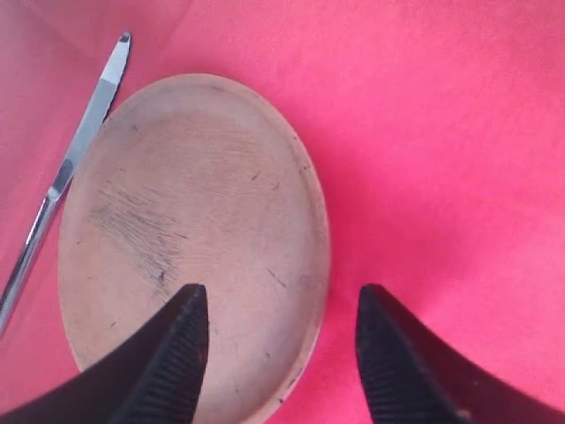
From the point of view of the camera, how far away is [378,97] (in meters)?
0.15

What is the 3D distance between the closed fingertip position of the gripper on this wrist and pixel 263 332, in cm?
4.2

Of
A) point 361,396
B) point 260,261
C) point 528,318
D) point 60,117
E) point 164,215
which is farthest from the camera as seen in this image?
point 60,117

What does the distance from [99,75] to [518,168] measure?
20.8 centimetres

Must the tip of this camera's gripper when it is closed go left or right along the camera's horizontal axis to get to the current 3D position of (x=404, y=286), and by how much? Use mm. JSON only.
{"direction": "right", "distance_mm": 37}

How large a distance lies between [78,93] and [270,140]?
0.14m

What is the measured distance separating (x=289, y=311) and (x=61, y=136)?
0.18 m

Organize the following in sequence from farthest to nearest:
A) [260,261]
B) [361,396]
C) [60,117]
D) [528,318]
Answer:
1. [60,117]
2. [260,261]
3. [361,396]
4. [528,318]

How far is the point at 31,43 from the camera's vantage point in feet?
0.91

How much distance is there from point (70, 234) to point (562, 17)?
21.7cm

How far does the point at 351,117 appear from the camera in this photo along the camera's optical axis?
0.503ft

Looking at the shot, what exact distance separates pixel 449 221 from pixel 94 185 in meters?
0.17

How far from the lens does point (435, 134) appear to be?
0.449ft

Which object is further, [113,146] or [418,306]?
[113,146]

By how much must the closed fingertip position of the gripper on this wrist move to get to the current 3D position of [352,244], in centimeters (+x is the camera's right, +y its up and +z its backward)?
(2.3, 1.7, -2.8)

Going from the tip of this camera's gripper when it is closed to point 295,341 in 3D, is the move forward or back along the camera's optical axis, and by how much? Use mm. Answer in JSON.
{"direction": "forward", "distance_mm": 27}

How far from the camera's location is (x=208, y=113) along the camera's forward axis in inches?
7.12

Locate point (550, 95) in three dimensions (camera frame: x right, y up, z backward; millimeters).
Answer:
(74, 27, -121)

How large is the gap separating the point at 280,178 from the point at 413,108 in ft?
0.17

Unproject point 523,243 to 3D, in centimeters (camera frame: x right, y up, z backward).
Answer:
(6.7, -1.3, -12.1)

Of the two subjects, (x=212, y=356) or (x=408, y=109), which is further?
(x=212, y=356)

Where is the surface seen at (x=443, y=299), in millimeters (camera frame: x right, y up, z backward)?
(49, -31, -131)

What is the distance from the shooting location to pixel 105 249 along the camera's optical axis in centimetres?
21.0

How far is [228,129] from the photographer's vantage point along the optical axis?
0.17 meters

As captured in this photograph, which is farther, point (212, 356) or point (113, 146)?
point (113, 146)

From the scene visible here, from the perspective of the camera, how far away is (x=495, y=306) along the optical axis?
123 millimetres

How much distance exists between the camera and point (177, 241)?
18.7 centimetres
